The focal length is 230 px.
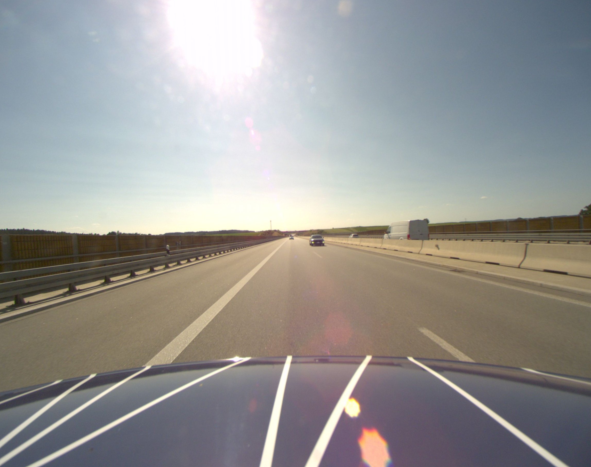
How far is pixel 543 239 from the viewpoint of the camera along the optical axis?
20.0m

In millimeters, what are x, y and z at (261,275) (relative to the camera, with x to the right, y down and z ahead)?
(-1480, 1773, 9933)

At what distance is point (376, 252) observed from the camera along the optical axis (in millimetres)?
18051

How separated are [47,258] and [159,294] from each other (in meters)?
3.86

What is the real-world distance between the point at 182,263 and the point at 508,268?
15.9 m

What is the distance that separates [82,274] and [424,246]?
1604 cm

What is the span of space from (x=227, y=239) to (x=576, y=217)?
3143cm

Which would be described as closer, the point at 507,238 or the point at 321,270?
the point at 321,270

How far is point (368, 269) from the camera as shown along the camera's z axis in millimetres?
10610

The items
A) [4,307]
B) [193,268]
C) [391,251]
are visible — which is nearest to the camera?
[4,307]

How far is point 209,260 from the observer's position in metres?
16.6

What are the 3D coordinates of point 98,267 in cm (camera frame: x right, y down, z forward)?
(-668, 114, 776)

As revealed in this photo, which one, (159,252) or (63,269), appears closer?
(63,269)

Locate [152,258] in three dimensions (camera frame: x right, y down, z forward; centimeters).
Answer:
(-674, 116, 1078)

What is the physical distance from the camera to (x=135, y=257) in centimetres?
1133

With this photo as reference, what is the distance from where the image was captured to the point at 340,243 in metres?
35.1

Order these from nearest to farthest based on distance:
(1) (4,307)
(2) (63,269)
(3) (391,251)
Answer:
(1) (4,307) < (2) (63,269) < (3) (391,251)

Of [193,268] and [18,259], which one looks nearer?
[18,259]

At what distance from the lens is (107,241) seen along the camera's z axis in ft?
31.6

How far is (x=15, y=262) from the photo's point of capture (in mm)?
6342

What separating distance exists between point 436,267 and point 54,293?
14023mm

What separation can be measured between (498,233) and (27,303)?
115ft

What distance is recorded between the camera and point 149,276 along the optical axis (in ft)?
32.9
